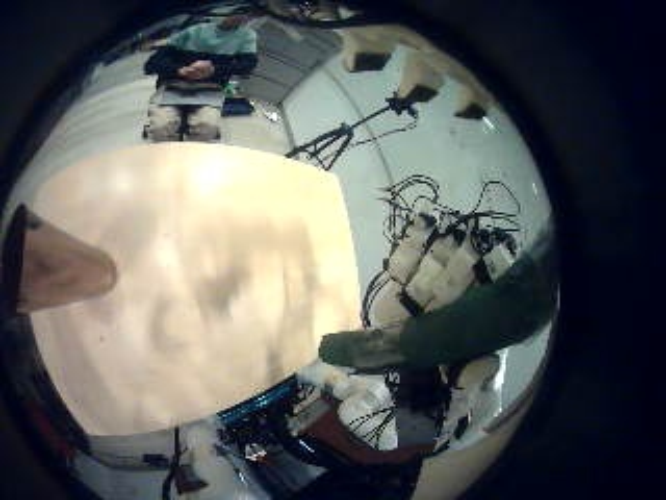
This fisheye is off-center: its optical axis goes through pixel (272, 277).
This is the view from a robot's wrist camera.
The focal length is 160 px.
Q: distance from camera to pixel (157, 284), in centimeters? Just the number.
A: 28.9
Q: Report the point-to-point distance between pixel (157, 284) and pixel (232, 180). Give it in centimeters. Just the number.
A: 33.5
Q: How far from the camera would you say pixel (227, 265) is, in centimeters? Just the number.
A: 38.1
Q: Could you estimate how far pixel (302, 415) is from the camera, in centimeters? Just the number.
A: 132.6
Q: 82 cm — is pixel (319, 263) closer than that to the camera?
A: yes
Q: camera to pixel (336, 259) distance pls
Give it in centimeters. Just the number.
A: 62.7
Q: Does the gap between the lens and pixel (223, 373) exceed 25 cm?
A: yes
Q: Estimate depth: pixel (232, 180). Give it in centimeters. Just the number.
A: 38.6
